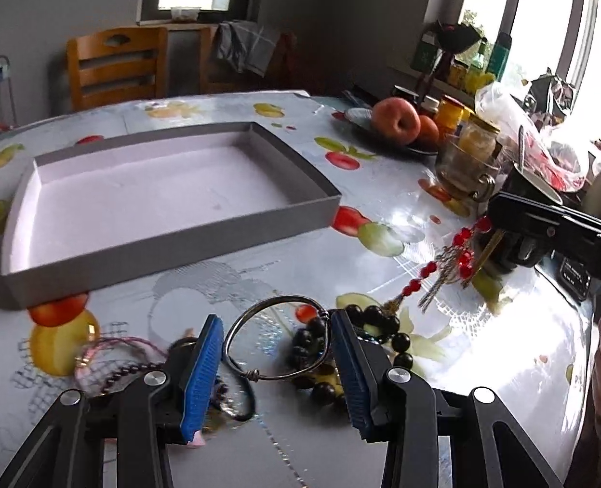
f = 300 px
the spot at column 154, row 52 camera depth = 0.90 m
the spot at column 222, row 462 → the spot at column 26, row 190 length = 0.29 m
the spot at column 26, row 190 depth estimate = 0.19 m
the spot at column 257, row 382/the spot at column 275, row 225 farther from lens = the spot at column 275, row 225
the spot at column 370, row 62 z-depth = 1.06 m
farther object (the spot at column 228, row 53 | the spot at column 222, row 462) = the spot at column 228, row 53
